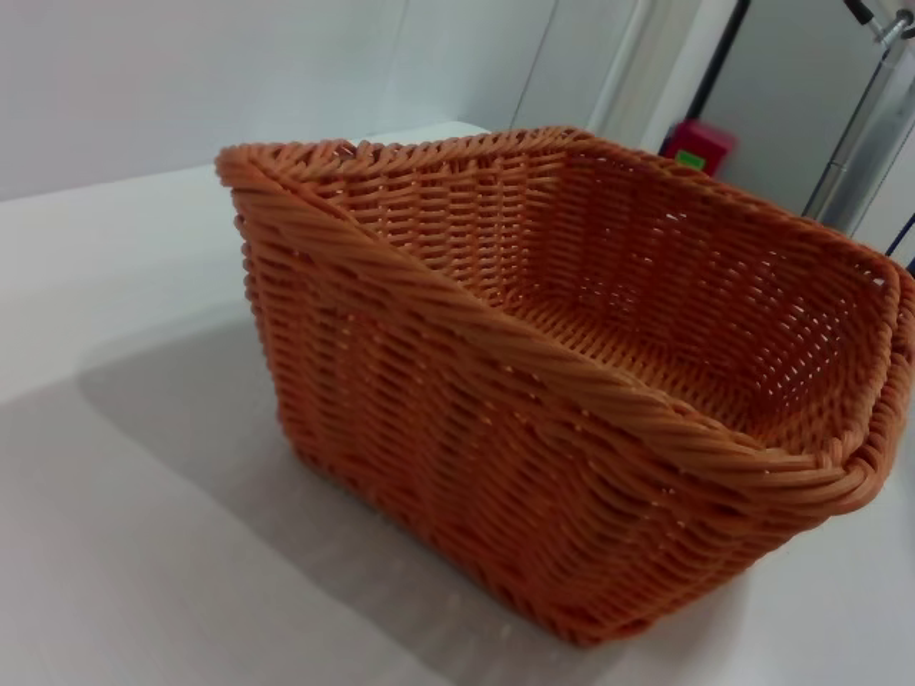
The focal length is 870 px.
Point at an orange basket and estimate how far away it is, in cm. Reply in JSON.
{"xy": [473, 429], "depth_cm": 26.5}
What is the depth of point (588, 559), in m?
0.26
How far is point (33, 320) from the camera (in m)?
0.37
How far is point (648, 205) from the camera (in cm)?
49.3
